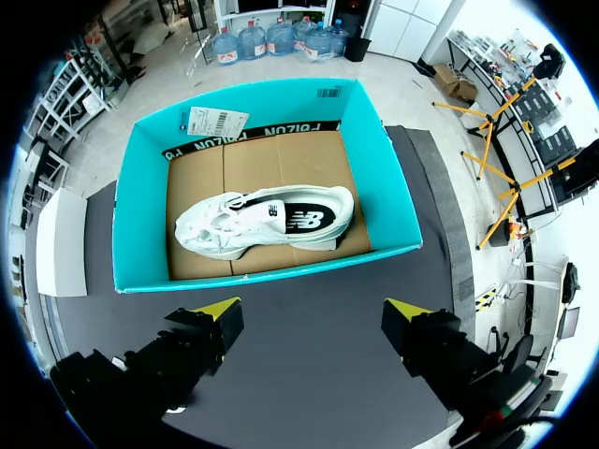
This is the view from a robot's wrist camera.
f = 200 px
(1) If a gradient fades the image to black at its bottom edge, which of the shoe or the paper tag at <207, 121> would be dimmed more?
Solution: The shoe.
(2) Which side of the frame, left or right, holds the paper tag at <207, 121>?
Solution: Left.
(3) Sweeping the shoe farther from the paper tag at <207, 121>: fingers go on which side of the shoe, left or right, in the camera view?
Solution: Left.
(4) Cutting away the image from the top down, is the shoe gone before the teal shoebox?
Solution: No.
